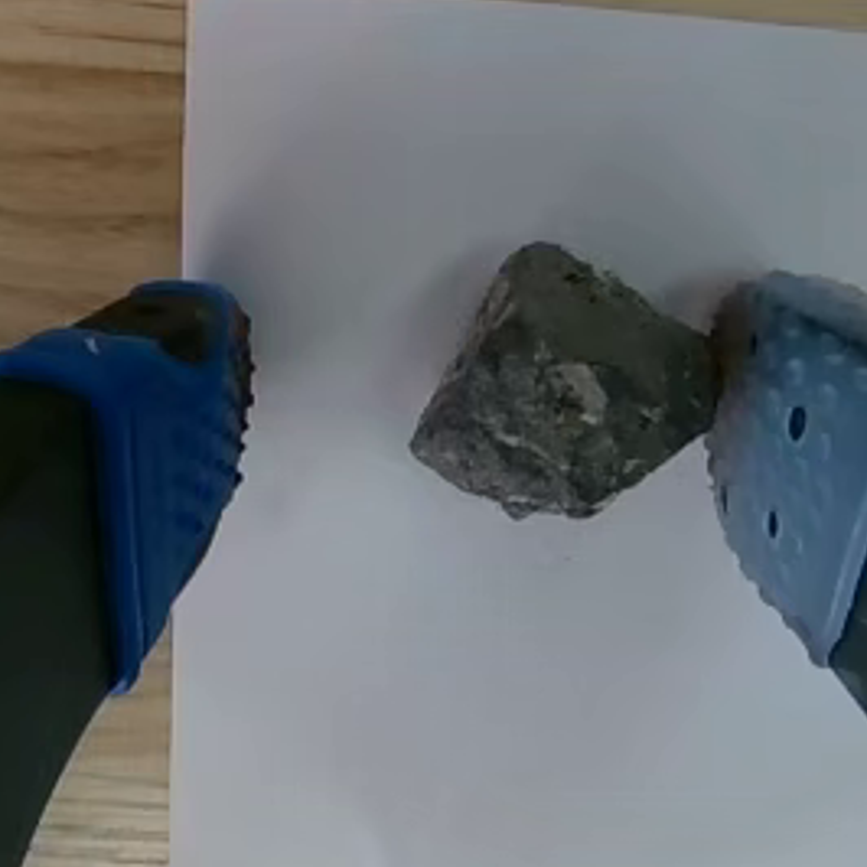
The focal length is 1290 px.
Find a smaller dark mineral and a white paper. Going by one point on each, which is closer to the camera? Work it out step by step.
Smaller dark mineral: pixel (572, 386), depth ~ 10.4 cm
White paper: pixel (529, 809), depth ~ 14.6 cm
Compare the depths: 10.4 < 14.6
Answer: smaller dark mineral
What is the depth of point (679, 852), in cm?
15.0
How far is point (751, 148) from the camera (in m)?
0.11
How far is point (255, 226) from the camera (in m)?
0.11
